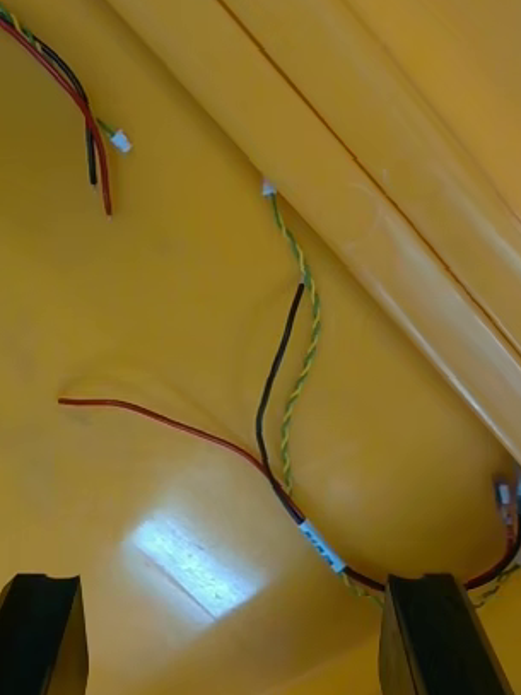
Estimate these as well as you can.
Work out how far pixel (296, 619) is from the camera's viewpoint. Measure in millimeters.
Approximately 268 millimeters.
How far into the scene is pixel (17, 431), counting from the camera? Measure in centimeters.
Approximately 23.8 centimeters.
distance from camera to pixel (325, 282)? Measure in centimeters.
Approximately 20.6 centimeters.
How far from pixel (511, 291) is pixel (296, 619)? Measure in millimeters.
Approximately 176 millimeters.
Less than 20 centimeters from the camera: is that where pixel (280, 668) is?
Nope.
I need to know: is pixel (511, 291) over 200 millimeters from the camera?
Nope.
